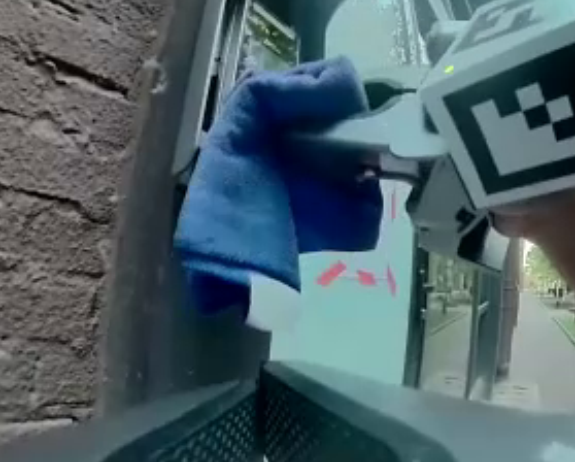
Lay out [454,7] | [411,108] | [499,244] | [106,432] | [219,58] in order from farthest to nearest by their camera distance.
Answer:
[454,7] → [219,58] → [499,244] → [411,108] → [106,432]

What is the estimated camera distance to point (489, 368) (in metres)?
3.176

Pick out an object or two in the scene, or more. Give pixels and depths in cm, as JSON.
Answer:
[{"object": "cloth", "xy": [268, 188], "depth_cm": 18.0}]

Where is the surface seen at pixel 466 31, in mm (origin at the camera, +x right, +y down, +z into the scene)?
(83, -88, 116)

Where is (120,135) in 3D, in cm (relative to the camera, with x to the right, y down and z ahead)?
(-17.3, -9.9, 28.7)

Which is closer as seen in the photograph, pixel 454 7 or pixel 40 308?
pixel 40 308

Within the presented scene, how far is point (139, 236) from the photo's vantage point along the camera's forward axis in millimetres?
229

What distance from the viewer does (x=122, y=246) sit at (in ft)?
0.840

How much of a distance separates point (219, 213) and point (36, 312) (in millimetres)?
215

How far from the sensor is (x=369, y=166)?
17.5cm

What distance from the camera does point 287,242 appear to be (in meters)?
0.179

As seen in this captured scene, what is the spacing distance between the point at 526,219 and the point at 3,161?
38.4cm

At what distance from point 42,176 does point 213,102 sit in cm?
17.2

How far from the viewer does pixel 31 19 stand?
0.671ft

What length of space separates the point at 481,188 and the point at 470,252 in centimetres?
8.3

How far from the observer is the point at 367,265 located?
79.9cm

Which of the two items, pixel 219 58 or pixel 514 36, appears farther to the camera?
pixel 219 58

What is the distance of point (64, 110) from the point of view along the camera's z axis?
0.242 m
